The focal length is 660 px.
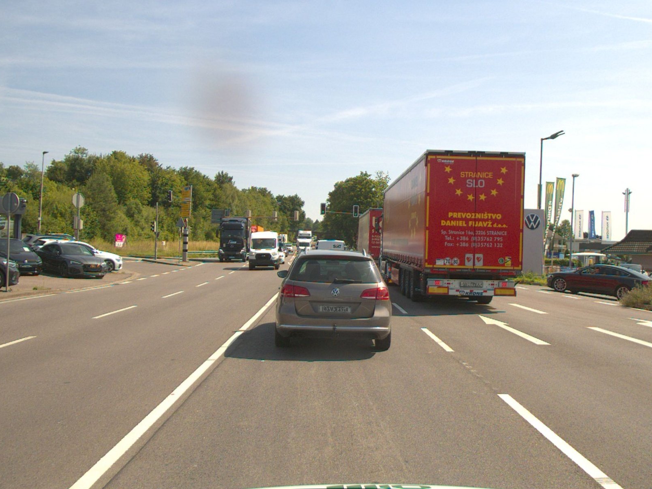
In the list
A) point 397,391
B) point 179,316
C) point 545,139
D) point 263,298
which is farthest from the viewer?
point 545,139

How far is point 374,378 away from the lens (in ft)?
25.1

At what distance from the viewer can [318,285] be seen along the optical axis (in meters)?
9.05

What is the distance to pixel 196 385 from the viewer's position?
7155 millimetres

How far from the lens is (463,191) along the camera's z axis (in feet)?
54.8

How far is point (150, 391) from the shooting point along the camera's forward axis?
6.91 metres

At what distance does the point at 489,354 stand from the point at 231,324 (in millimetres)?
5439

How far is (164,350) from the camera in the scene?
9.80 m

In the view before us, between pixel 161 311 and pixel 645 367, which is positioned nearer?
pixel 645 367

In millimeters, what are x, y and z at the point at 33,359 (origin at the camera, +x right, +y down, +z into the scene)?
(-4041, 1515, 9225)

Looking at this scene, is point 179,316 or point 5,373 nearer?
point 5,373

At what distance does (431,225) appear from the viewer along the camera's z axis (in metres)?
16.9

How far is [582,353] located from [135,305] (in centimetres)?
1177

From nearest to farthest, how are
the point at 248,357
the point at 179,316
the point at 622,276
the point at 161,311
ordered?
the point at 248,357
the point at 179,316
the point at 161,311
the point at 622,276

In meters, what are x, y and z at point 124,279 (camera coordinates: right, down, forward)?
(-9.59, 1.61, 31.66)

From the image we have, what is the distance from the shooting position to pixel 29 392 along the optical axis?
697 centimetres

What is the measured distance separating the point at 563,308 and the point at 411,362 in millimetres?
10730

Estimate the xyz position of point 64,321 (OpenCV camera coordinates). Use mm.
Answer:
(-5400, 1509, 13744)

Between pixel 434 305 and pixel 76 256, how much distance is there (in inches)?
729

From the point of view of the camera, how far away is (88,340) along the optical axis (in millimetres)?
11058

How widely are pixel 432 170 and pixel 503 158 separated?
182cm

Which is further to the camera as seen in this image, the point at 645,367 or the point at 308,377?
the point at 645,367

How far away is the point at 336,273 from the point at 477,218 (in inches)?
337
